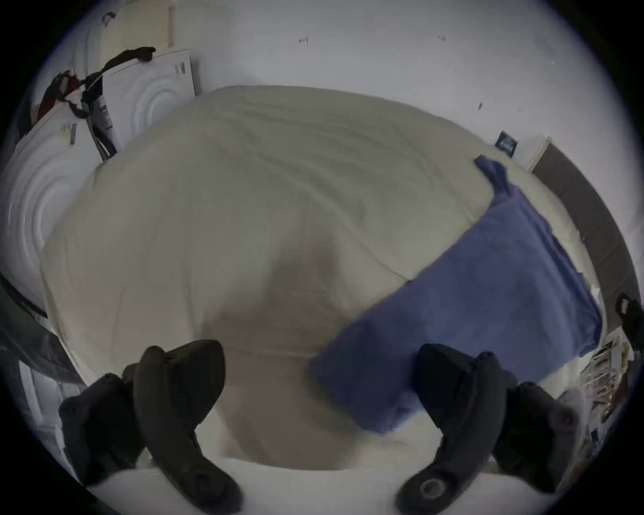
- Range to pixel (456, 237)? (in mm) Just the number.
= 179
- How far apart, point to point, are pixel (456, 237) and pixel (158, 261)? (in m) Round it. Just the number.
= 0.30
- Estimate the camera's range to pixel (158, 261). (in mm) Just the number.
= 130
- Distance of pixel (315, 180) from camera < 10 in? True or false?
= True
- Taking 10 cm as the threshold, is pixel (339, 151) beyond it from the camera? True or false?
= True
